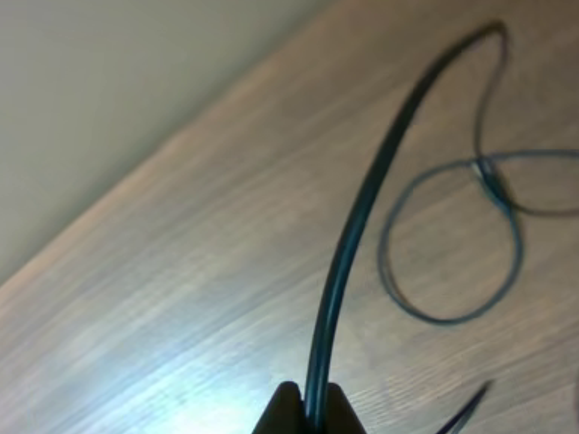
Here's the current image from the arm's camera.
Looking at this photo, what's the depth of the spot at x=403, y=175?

442 millimeters

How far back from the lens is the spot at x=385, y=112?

464 millimeters

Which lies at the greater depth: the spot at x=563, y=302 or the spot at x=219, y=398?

the spot at x=219, y=398

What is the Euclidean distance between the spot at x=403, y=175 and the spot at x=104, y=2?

303 millimeters

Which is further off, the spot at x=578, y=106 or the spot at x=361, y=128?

the spot at x=361, y=128

